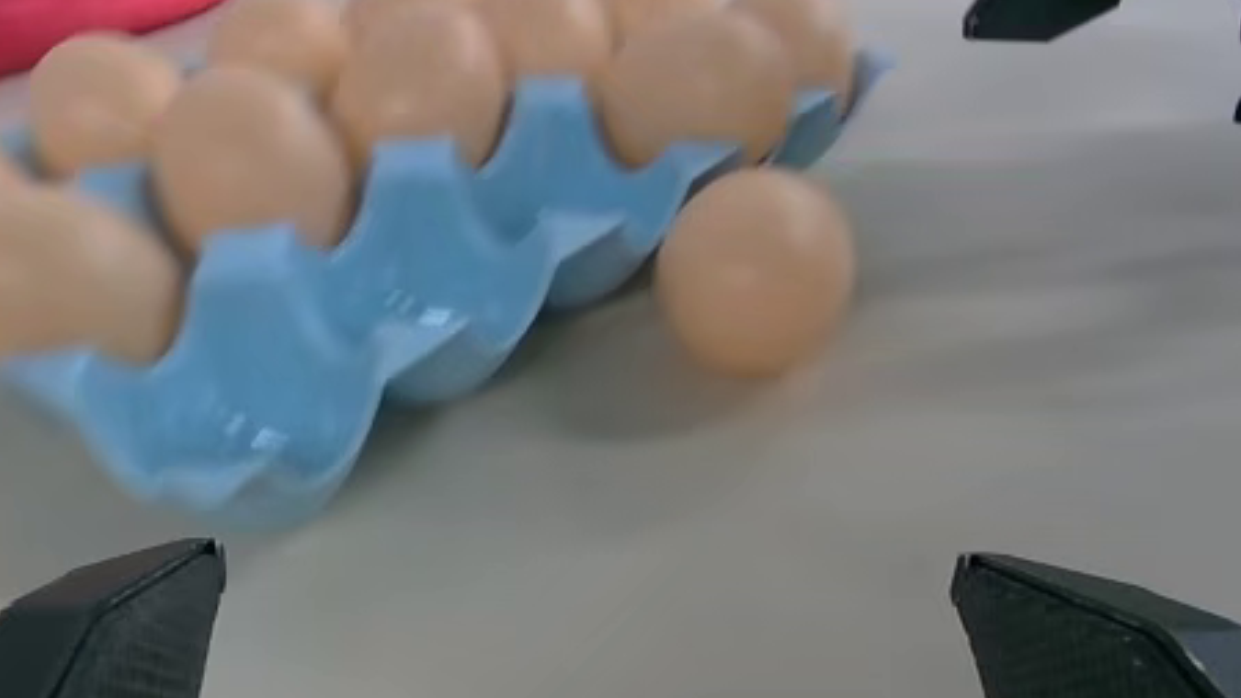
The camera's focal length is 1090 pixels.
1. How wide must the gripper open to fit around the corner egg at 244,158?
41 mm.
